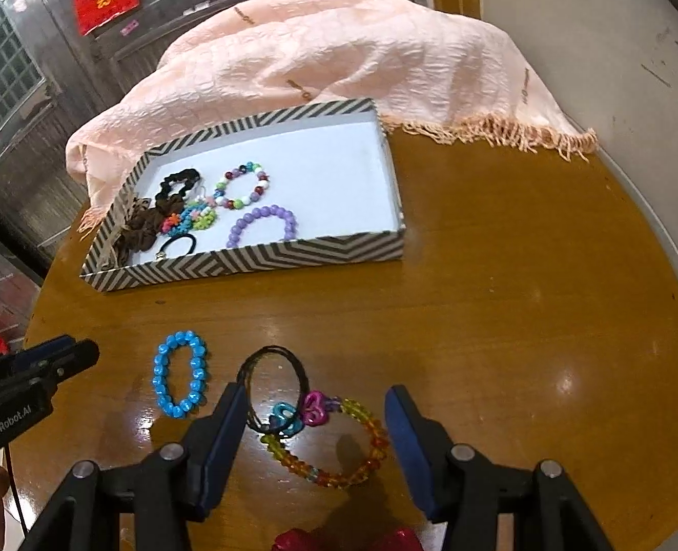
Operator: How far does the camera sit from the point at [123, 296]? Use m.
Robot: about 0.277 metres
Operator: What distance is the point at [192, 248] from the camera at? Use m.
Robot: about 0.286 metres
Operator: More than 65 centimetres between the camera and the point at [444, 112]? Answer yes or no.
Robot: no
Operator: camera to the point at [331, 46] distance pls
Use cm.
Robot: about 32.0 centimetres
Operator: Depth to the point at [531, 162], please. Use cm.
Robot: about 29.9 centimetres
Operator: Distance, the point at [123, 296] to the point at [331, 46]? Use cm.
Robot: about 38.5 centimetres
